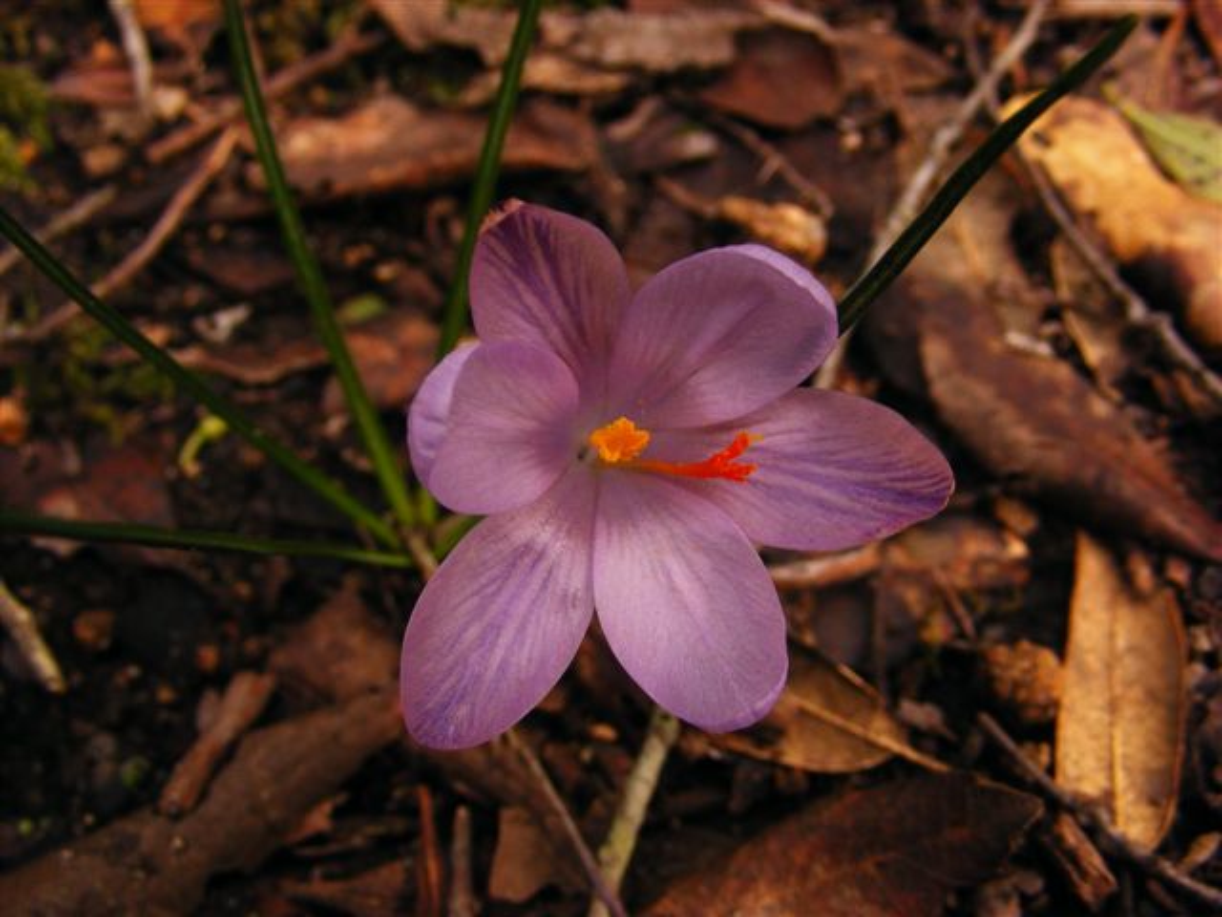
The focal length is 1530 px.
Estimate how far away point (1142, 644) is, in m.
0.144
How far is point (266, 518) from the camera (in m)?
0.154
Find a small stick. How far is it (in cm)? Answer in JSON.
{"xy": [1121, 287], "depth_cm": 16.4}
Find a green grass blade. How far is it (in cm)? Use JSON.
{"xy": [970, 176], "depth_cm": 11.1}
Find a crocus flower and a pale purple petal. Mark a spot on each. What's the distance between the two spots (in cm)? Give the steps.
Crocus flower: pixel (634, 478), depth ≈ 12.7 cm
Pale purple petal: pixel (821, 472), depth ≈ 12.1 cm
Offset in the image plane ≈ 1.5 cm
Depth offset = 12.7 - 12.1 = 0.6 cm
Straight-line distance = √(offset in the image plane² + depth offset²) = √(1.5² + 0.6²) = 1.6 cm
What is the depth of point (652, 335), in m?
0.120
